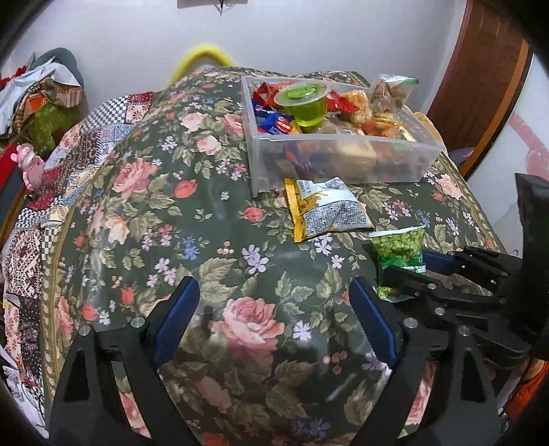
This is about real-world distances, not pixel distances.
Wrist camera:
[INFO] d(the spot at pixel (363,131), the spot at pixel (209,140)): 20.9 cm
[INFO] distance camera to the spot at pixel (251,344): 13.8 cm
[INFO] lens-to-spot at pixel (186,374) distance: 11.5 cm
